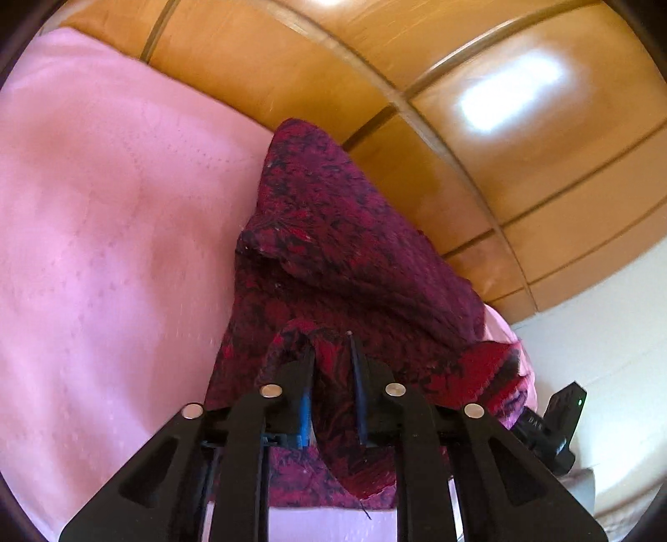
Prompt: Is the camera closer to the surface at (544, 347) than to the surface at (515, 117)? True or false?
Response: False.

Prompt: How much more distant than the surface at (252, 86) is the surface at (367, 116)?
Response: 5.0 centimetres.

Prompt: I'm trying to figure out how much farther back the surface at (414, 94) is than the surface at (349, 212). Any idea?
Response: 7.5 centimetres.

Prompt: Where along the depth axis is the surface at (262, 299), counting from the camera?
Response: 16.5 centimetres.

Prompt: Now find how far the surface at (367, 116) is from the surface at (349, 212).
Response: 22.0 centimetres.

